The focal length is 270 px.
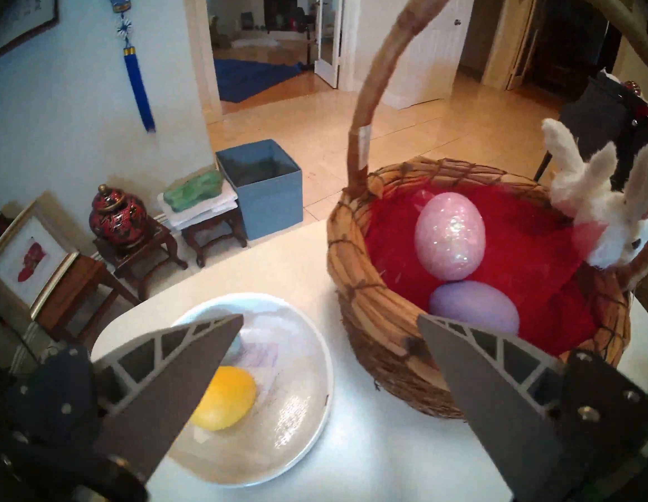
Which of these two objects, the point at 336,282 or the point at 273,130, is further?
the point at 273,130

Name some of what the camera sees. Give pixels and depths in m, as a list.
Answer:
- glittery pink egg [449, 229]: 0.149 m
- basket [378, 314]: 0.141 m
- yellow egg [226, 398]: 0.174 m
- white bowl [293, 422]: 0.174 m
- smooth matt lilac egg [475, 306]: 0.139 m

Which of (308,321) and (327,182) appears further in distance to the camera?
(327,182)

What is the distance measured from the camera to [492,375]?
6.7cm

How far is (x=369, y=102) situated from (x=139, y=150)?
124.1 cm

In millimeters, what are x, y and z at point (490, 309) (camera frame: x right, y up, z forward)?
(88, -32, 137)

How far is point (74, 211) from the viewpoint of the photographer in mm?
963

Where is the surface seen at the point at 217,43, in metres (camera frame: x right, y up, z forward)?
(-1.973, 3.804, 4.407)

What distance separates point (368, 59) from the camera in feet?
8.969

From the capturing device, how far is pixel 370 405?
22.0cm

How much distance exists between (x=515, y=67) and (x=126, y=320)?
533.1cm

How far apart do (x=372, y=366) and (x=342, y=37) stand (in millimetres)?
3573

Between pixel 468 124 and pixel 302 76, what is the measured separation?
7.390 feet

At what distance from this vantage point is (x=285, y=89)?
3082 millimetres

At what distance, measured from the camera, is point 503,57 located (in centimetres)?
342.3

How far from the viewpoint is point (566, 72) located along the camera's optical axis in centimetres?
333.0

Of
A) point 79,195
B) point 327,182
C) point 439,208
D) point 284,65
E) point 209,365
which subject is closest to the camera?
point 209,365

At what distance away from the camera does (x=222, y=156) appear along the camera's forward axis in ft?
4.518
